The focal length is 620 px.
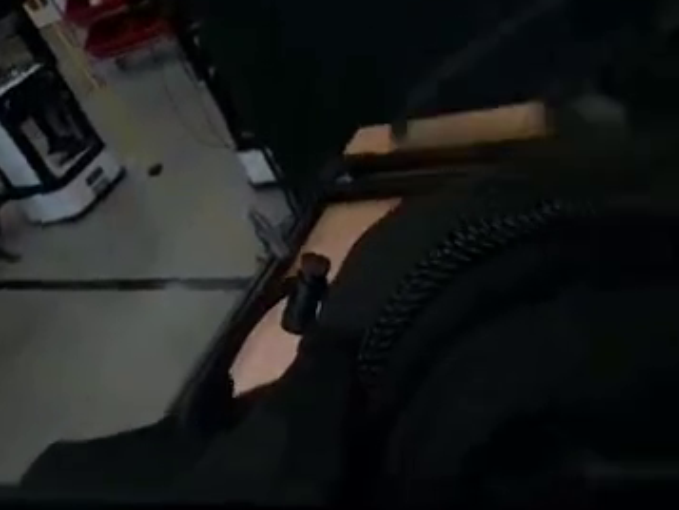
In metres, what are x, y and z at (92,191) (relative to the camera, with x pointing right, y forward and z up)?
(-1.490, 3.593, 0.384)

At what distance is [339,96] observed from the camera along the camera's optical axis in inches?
57.74

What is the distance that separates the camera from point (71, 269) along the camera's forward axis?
10.082 feet

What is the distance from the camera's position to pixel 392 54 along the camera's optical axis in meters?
1.34

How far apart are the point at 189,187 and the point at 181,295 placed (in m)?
0.98

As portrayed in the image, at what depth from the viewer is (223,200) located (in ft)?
10.06

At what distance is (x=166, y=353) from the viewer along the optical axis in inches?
89.38

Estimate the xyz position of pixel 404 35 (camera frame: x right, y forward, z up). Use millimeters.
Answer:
(134, 1299, 462)

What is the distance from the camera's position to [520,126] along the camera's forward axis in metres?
0.76

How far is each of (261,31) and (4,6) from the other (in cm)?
233.4

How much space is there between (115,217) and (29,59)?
1.06 meters

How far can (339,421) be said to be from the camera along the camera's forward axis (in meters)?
0.07

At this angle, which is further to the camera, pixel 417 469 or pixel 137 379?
pixel 137 379

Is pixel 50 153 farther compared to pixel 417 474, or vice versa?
pixel 50 153

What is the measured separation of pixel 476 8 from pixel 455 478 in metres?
1.27

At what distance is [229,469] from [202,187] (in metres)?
3.33

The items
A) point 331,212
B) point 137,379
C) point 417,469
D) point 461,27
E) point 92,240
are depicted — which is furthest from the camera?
point 92,240

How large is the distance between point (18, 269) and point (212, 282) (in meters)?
1.48

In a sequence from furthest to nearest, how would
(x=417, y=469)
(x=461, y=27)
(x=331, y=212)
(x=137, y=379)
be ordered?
(x=137, y=379), (x=461, y=27), (x=331, y=212), (x=417, y=469)

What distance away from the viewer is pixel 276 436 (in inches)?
2.54

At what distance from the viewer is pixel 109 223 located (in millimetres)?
3344

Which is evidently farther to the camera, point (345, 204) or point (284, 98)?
point (284, 98)

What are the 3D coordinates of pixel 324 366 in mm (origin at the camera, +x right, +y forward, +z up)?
(-2, 84, -15)
